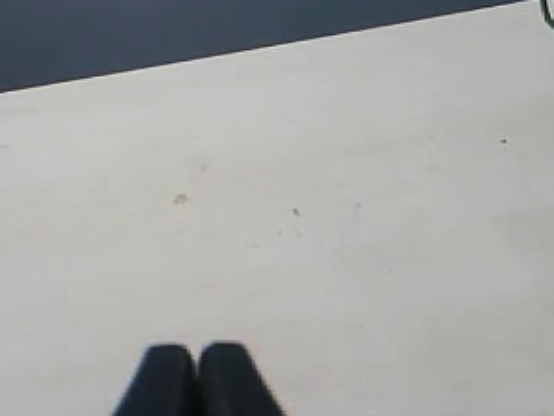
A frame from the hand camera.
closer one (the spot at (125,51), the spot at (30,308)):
the spot at (30,308)
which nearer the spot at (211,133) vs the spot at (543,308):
the spot at (543,308)
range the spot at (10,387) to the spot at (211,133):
0.241 m
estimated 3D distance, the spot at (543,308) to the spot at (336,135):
0.197 m
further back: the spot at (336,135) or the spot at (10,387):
the spot at (336,135)
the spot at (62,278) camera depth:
0.490 m
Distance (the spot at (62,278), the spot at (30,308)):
0.027 m
